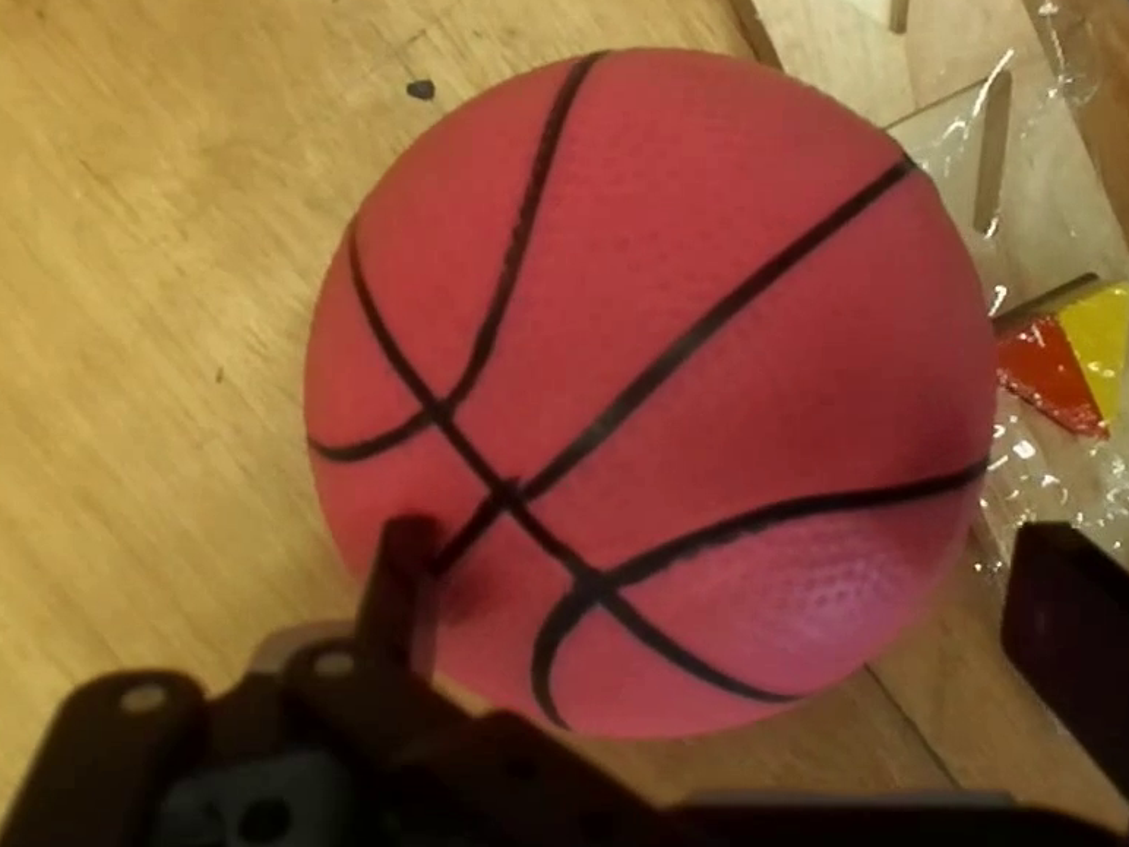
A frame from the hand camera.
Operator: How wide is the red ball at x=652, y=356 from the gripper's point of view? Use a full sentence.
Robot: To grasp the red ball at x=652, y=356, the gripper must open about 10.7 centimetres.
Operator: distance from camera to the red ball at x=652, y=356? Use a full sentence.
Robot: The red ball at x=652, y=356 is at a depth of 14.5 centimetres.
